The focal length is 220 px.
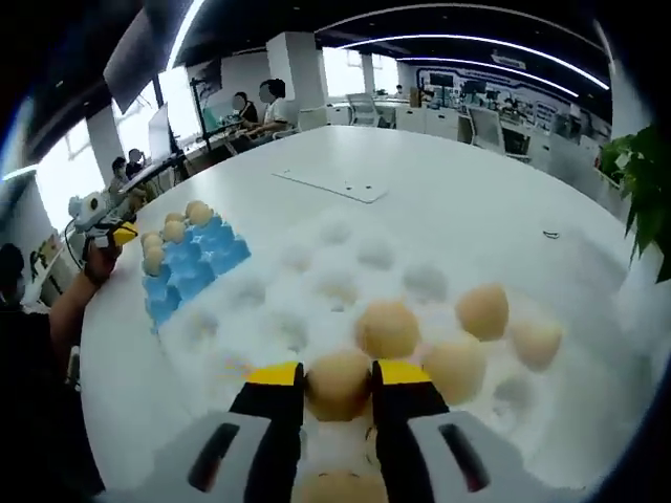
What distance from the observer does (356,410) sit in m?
0.097

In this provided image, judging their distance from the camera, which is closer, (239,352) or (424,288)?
(239,352)

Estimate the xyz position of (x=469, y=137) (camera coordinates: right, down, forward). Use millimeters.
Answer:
(1450, -1366, 1873)

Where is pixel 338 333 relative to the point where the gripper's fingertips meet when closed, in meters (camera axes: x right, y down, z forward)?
(-0.012, -0.007, 0.011)

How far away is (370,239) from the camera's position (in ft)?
0.696

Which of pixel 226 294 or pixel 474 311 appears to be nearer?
pixel 474 311

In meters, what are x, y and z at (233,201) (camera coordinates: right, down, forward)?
(-0.214, -0.118, 0.400)

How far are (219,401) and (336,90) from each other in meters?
5.783

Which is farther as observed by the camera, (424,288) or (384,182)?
(384,182)

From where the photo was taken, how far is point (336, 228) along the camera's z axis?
0.754ft

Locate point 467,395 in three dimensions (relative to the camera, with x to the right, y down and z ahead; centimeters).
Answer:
(7.2, 7.6, 9.1)

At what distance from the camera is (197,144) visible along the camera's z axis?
191.3 cm

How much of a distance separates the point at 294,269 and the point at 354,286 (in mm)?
56

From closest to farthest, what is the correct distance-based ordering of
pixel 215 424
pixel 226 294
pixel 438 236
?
pixel 215 424
pixel 226 294
pixel 438 236

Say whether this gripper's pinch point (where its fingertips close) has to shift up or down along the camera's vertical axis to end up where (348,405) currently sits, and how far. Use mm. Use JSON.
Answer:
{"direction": "down", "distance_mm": 19}

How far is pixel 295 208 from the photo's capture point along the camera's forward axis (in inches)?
13.37

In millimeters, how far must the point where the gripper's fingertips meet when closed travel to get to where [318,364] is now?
31

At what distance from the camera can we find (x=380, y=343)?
0.396 feet

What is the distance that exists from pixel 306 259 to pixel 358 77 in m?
6.224

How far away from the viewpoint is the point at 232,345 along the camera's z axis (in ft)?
0.454

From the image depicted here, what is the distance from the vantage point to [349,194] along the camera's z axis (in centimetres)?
35.3

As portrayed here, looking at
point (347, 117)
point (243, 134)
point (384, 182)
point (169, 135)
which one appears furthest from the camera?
point (347, 117)

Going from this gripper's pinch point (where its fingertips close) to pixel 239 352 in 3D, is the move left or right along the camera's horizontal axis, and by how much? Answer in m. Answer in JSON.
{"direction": "left", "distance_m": 0.081}

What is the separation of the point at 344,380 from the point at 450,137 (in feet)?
8.326

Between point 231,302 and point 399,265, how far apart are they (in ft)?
0.479

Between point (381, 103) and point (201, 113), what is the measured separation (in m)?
2.281

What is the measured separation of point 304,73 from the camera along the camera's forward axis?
3.047 m
